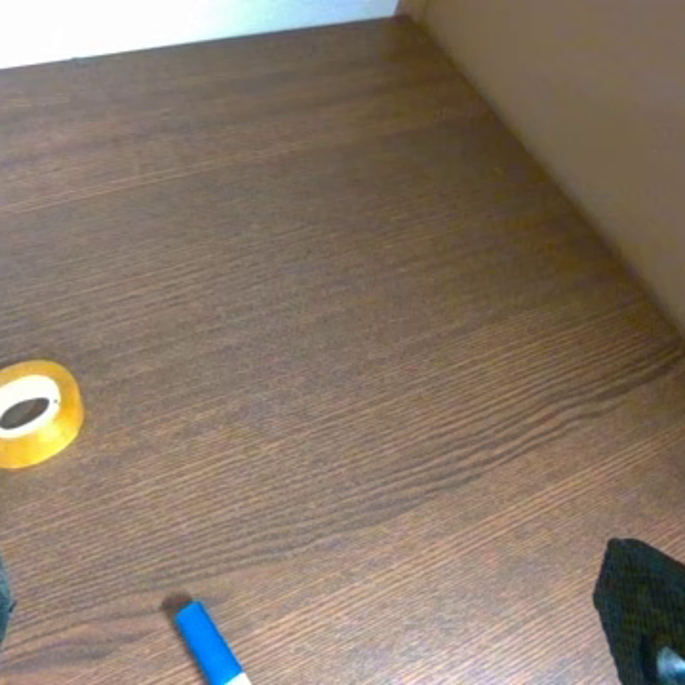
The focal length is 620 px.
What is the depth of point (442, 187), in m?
0.487
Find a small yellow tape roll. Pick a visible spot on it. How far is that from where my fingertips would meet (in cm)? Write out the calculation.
Where the fingertips would meet: at (305, 567), depth ≈ 9.5 cm
Small yellow tape roll: at (14, 446), depth ≈ 31.1 cm
Ahead = object depth − fingertip depth = 31.1 − 9.5 = 21.6 cm
Right of the fingertips ≈ -14.8 cm
Down from the fingertips ≈ 1.9 cm
Distance = √(ahead² + right² + down²) = √(21.6² + (-14.8)² + 1.9²) = 26.3 cm
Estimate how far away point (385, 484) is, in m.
0.349
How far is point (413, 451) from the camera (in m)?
0.363
